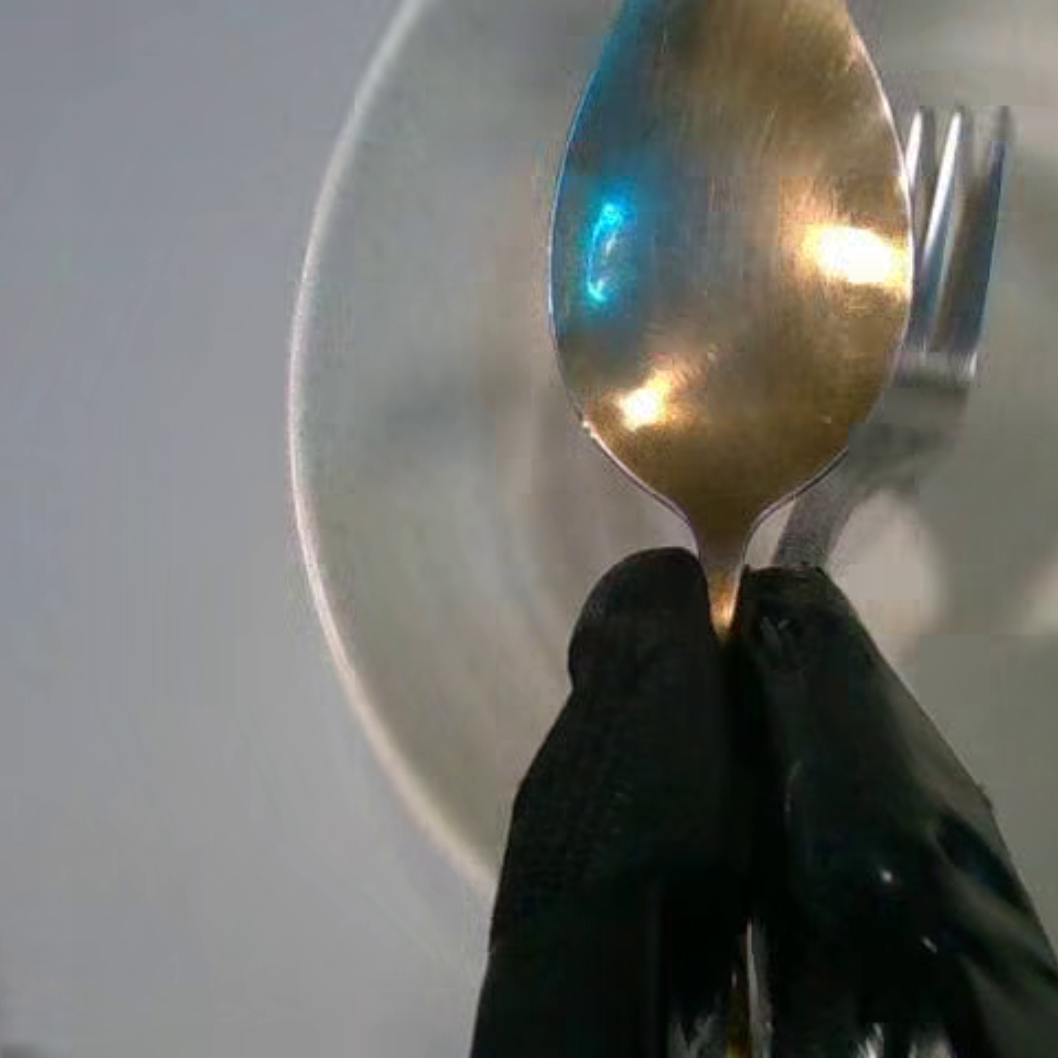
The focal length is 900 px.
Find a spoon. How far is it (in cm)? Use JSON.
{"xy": [732, 247], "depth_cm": 10.1}
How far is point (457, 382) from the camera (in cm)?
14.4
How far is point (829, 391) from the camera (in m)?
0.103
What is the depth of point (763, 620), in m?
0.083
